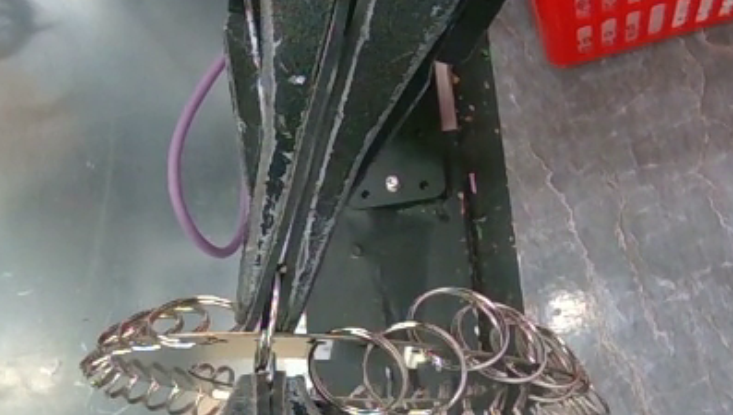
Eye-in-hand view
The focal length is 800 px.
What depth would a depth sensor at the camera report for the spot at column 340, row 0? 144 mm
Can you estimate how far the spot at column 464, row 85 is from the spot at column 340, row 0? 457 mm
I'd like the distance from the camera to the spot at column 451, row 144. 568 mm
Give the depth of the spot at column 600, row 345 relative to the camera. 499 mm
